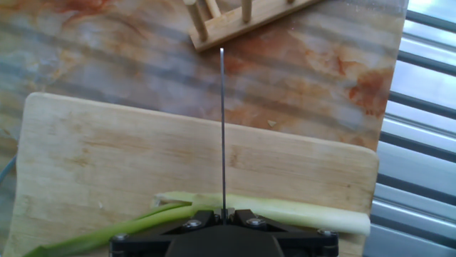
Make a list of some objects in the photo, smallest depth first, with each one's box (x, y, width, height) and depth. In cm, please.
1. green leek: [155, 191, 215, 45], 28.6 cm
2. green leek: [24, 203, 171, 54], 28.8 cm
3. wooden peg rack: [184, 0, 136, 52], 30.1 cm
4. wooden cutting board: [4, 93, 374, 164], 30.5 cm

